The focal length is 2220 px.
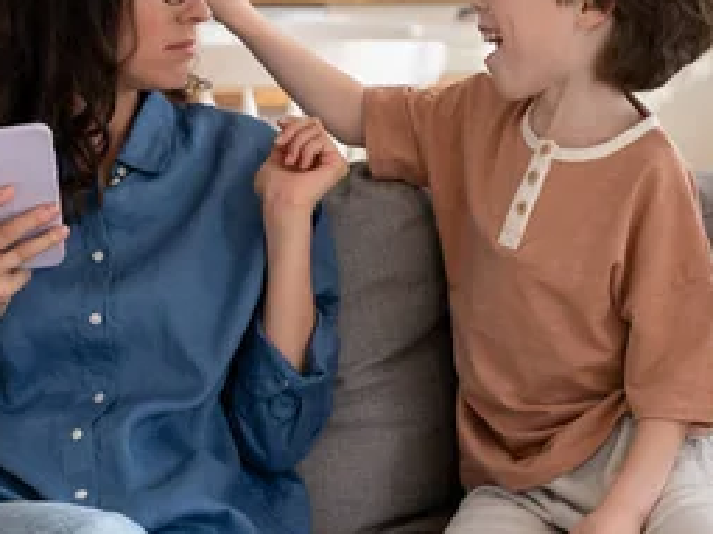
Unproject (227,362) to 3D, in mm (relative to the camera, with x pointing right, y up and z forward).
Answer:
(-120, -89, 2082)

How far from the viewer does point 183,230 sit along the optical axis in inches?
83.3

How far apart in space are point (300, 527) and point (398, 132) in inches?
16.5

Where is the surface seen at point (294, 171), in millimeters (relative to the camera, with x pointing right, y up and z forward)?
(-58, 90, 2105)

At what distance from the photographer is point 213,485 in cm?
204

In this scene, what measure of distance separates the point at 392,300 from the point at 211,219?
8.8 inches

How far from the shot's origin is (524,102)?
7.37 feet

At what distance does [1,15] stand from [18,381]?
1.14ft

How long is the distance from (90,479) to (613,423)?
1.65ft

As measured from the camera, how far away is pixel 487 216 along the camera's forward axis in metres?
2.16

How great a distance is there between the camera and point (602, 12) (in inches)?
85.3

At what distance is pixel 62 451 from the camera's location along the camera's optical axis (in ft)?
6.63

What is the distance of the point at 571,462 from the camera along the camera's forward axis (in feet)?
6.94

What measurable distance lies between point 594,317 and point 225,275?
35cm

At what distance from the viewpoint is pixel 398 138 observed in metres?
2.26

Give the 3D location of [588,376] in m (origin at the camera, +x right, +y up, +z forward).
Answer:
(0.22, -0.10, 2.13)

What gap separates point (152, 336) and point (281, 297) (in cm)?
13

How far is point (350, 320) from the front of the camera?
2226mm
